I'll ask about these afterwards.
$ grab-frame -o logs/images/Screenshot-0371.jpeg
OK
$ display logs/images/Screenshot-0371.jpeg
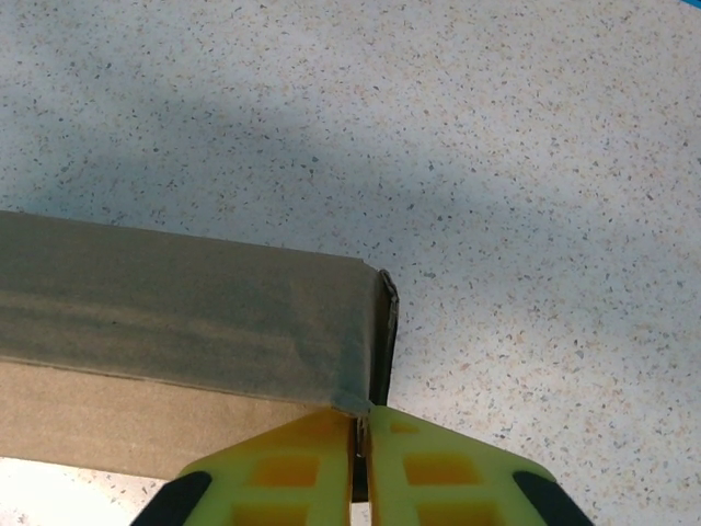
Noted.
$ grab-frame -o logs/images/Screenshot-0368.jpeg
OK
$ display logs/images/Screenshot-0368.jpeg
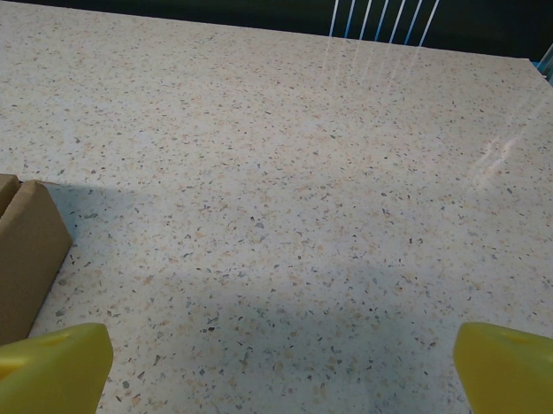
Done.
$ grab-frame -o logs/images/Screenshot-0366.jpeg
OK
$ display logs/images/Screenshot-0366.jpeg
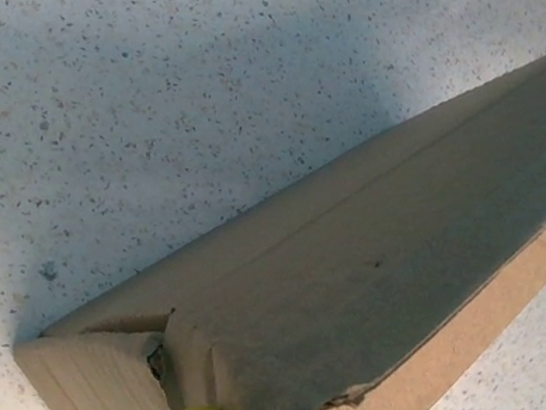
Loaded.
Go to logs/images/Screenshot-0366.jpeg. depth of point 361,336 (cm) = 9.7
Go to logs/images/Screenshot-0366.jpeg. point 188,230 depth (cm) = 29.0
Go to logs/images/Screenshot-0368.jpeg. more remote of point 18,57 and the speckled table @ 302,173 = point 18,57
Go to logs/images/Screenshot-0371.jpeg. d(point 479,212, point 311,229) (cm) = 11.0
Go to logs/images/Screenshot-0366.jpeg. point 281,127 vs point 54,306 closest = point 54,306
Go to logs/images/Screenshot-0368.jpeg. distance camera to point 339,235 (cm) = 21.4
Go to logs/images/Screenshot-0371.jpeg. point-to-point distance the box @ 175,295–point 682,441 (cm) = 29.1
